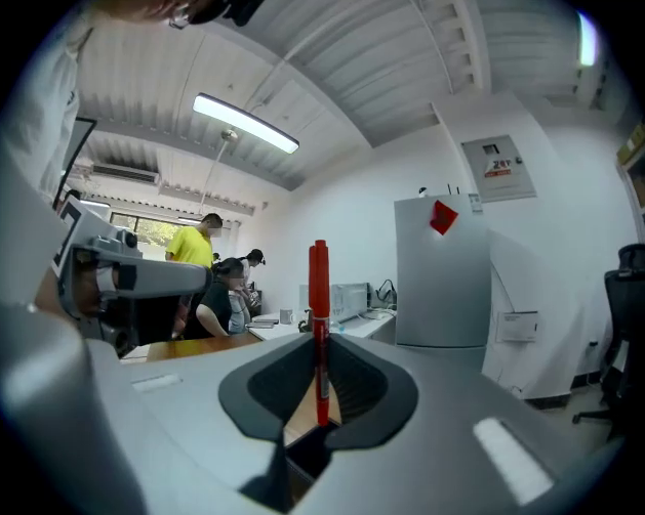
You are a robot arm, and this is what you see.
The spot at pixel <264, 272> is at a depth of 3.23 m.
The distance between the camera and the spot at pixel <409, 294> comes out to 0.76 m.
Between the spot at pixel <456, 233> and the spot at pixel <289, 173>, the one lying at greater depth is the spot at pixel <289, 173>.
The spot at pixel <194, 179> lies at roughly 2.42 m from the camera.
